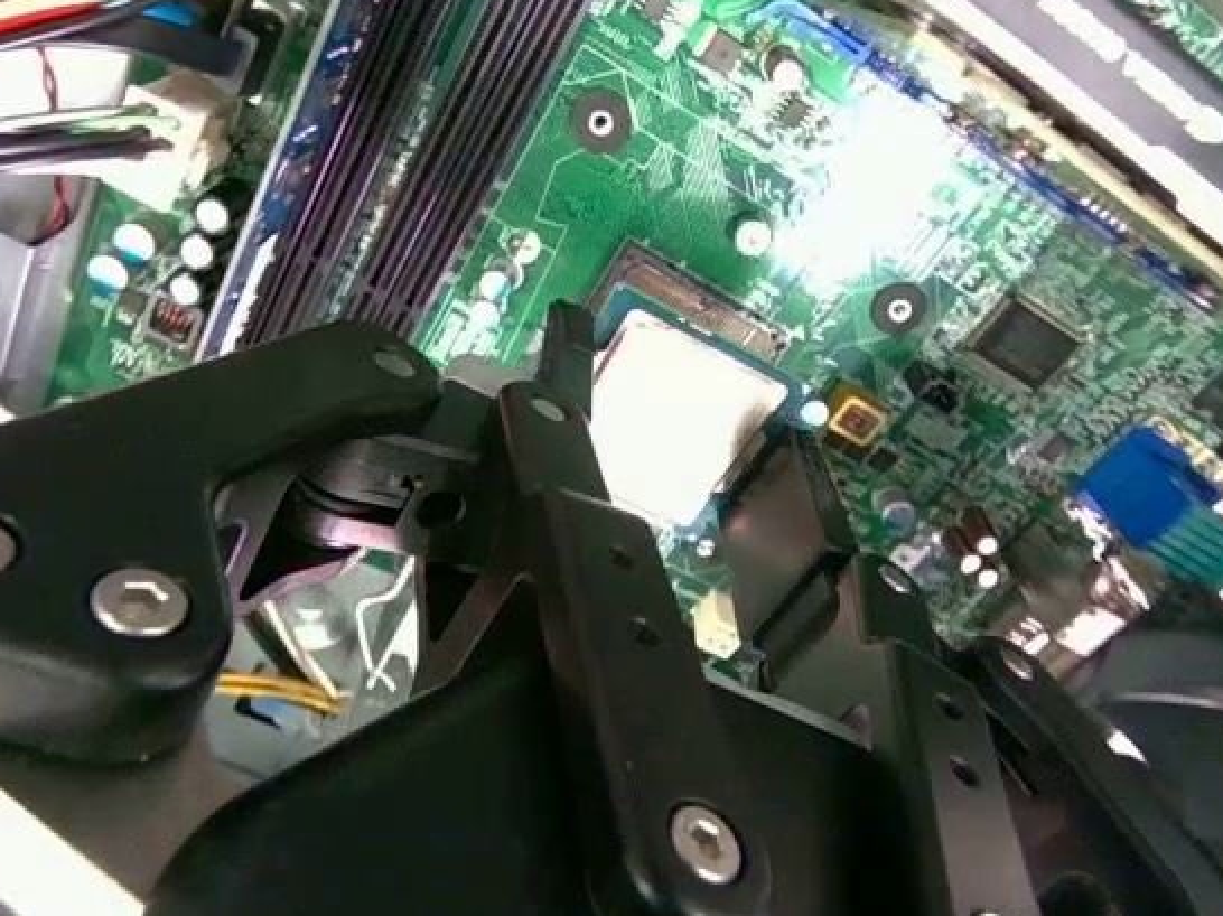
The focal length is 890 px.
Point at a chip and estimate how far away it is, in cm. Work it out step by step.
Location: (1020, 341)
Edge pixels: (1000, 372), (1048, 315)
Size in the image = sqrt((1048 - 1000)^2 + (372 - 315)^2) = 75 px
True size ≈ 1.5 cm
Depth = focal length * true size / size in the image = 890 * 1.5 / 75 = 17.8 cm
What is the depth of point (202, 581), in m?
0.069
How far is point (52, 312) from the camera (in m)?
0.199
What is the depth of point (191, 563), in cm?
7.0
